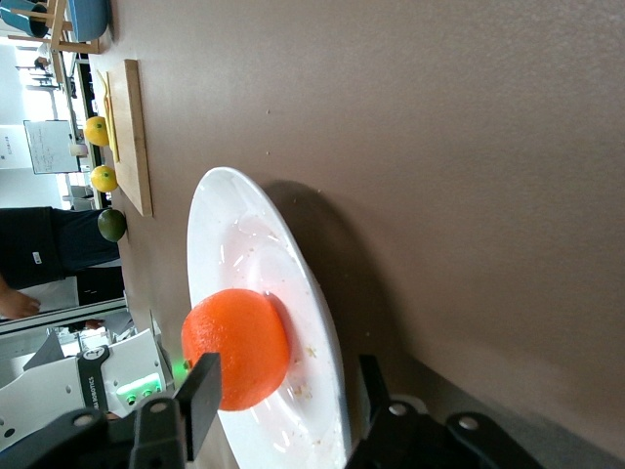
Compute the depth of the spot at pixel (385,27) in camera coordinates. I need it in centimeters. 14.1 cm
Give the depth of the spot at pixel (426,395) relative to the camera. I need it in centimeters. 15.1 cm
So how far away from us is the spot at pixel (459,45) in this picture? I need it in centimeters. 11.7 cm
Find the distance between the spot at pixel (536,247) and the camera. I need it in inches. 4.2 in
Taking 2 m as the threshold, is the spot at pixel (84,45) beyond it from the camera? no
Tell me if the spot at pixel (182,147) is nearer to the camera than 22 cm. no
